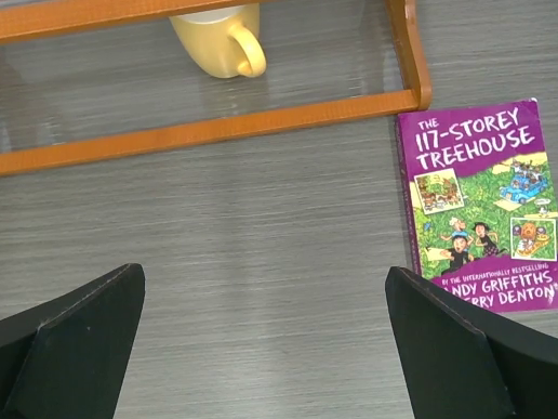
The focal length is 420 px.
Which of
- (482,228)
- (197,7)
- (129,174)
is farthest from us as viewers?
(129,174)

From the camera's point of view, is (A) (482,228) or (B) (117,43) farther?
(B) (117,43)

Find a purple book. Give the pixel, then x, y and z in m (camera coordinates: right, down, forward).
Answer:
[485,201], at (0.189, -0.007, 0.392)

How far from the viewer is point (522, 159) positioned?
396mm

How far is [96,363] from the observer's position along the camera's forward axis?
108 mm

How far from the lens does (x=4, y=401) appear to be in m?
0.071

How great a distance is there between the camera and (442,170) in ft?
1.313

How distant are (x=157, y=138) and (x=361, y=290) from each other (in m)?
0.246

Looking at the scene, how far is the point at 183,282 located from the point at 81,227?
0.118m

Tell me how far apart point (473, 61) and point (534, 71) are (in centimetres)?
6.4

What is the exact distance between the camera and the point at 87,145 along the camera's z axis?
0.412m

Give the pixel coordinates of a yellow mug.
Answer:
(214, 39)

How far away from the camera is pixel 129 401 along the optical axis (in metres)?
0.380

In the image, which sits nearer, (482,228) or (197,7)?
(197,7)

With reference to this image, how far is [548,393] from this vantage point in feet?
0.206

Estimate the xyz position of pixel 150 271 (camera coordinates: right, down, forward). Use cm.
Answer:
(-12.5, 6.0, 40.7)

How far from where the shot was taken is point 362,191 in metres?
0.422

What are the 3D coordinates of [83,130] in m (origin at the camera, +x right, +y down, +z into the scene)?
(-0.203, -0.082, 0.436)

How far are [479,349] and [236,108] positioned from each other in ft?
1.278
